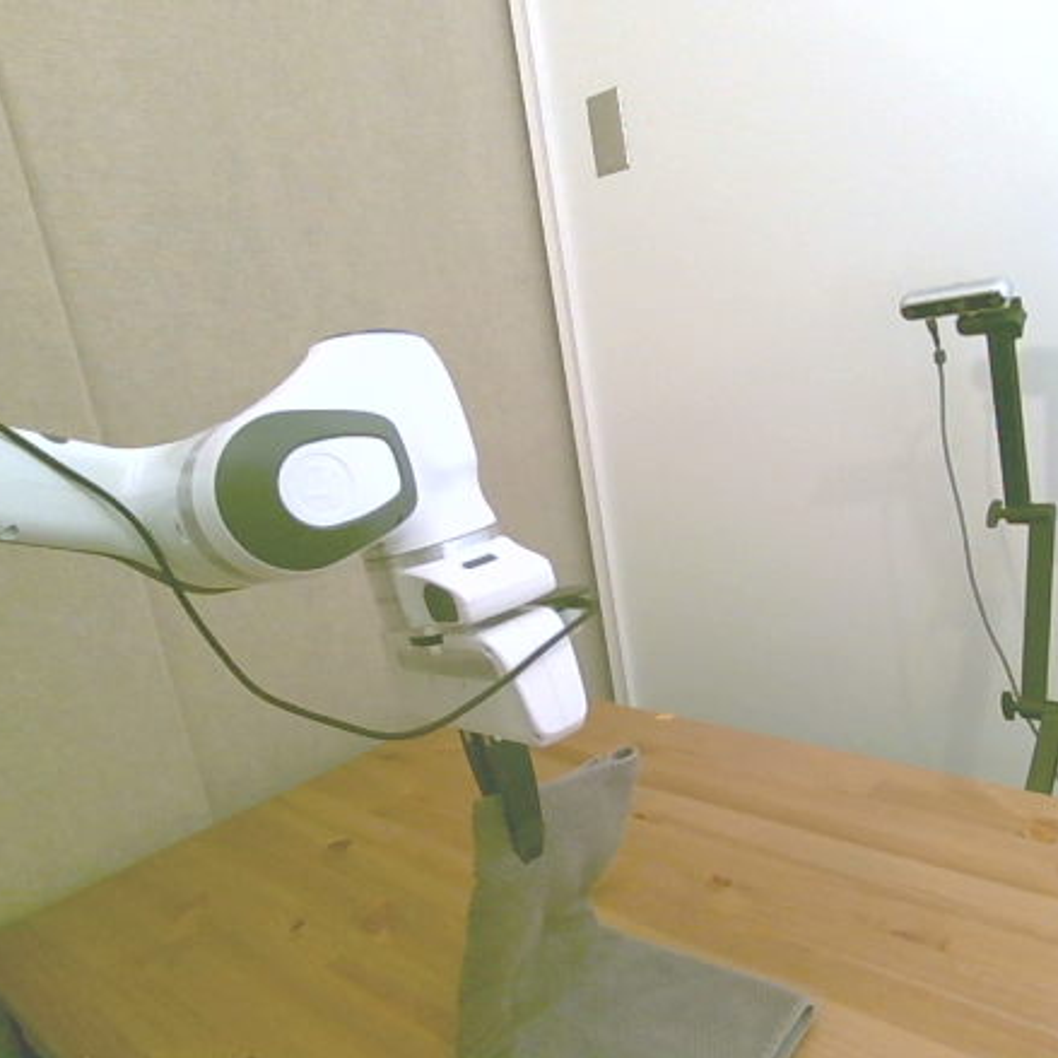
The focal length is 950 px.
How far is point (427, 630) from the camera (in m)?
0.585
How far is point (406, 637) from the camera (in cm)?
64.0
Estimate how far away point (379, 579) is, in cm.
57.4
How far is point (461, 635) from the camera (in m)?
0.549
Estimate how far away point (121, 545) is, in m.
0.548
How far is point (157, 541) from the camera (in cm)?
54.3
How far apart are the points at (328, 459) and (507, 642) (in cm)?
13.6
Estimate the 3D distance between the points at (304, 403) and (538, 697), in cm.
20.3
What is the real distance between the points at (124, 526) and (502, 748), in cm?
25.6
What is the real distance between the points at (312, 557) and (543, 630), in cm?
13.0
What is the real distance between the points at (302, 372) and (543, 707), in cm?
23.0
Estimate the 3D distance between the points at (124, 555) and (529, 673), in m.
0.249
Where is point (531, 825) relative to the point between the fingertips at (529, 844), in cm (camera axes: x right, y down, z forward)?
0.3, -1.6, -1.0
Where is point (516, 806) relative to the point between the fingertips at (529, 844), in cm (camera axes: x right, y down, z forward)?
-0.5, -3.1, -2.1
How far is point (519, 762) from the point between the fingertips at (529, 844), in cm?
6.5
